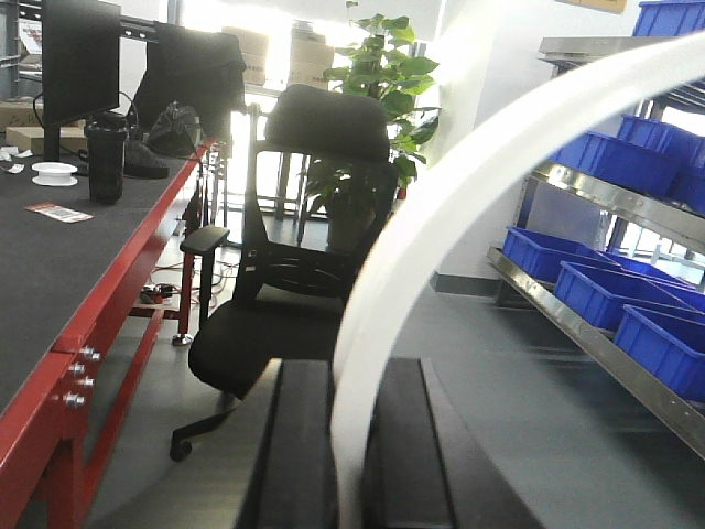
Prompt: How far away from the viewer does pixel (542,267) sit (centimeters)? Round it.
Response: 240

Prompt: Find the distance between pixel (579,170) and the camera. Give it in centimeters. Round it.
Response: 219

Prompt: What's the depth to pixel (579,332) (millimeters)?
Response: 2078

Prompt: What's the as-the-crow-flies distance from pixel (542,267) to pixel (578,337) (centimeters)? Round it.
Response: 41

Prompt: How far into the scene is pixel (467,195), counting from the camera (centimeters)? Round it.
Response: 8

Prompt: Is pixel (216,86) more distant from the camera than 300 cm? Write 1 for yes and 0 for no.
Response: 0

